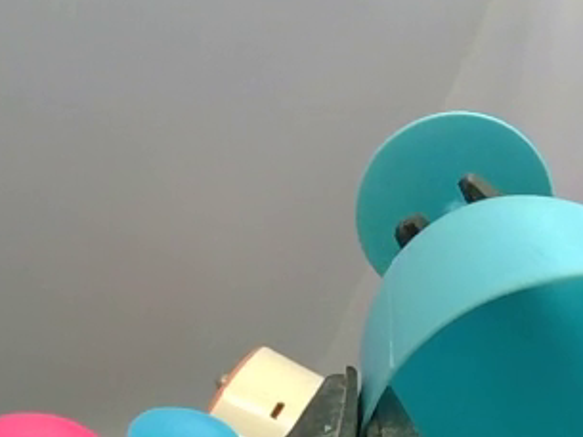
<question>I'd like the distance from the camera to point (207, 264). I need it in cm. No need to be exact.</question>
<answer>95</answer>
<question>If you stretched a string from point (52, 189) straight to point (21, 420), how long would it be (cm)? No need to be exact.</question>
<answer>40</answer>
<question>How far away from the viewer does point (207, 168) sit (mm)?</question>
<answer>890</answer>
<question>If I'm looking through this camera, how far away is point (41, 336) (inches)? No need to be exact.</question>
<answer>33</answer>
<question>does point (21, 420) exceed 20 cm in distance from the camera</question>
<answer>Yes.</answer>
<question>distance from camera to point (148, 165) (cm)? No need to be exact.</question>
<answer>84</answer>
